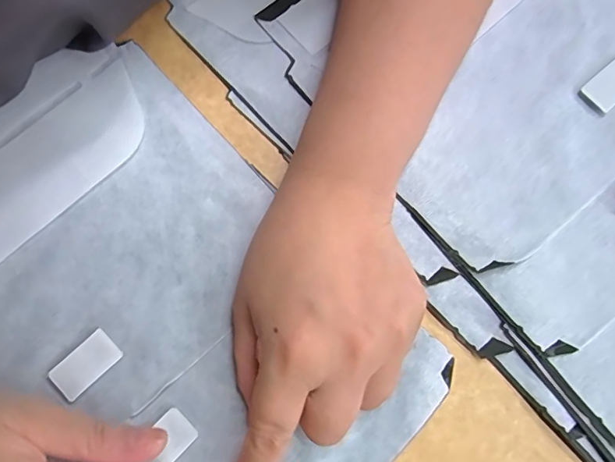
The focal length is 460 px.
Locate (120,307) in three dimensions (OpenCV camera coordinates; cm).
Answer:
(-9.6, 3.9, 23.4)

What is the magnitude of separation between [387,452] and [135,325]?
5.55 inches

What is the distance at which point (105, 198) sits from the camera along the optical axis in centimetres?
24.3

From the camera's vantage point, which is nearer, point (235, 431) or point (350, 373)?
point (350, 373)

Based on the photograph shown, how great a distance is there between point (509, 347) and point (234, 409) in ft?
0.467

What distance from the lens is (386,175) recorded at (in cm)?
21.6

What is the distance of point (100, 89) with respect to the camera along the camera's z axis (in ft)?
0.838

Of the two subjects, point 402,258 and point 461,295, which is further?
point 461,295

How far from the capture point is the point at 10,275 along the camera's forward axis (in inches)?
9.15

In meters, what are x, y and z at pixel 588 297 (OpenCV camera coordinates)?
(0.143, 0.034, 0.241)

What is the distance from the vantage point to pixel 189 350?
0.765 ft

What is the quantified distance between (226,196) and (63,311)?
10.0cm

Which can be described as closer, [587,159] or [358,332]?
[358,332]

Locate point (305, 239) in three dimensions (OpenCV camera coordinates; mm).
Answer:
(-1, 4, 202)

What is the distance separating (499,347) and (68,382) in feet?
0.706

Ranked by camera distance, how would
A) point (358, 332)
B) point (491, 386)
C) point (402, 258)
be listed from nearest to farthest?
1. point (358, 332)
2. point (402, 258)
3. point (491, 386)

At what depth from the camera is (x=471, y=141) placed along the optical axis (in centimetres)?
25.6

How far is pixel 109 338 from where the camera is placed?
229mm

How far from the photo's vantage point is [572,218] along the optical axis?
0.806ft

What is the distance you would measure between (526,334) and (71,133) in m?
0.261

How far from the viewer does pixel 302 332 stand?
7.29 inches

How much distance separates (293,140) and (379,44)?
0.241ft

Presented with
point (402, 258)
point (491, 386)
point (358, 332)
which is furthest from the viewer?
point (491, 386)
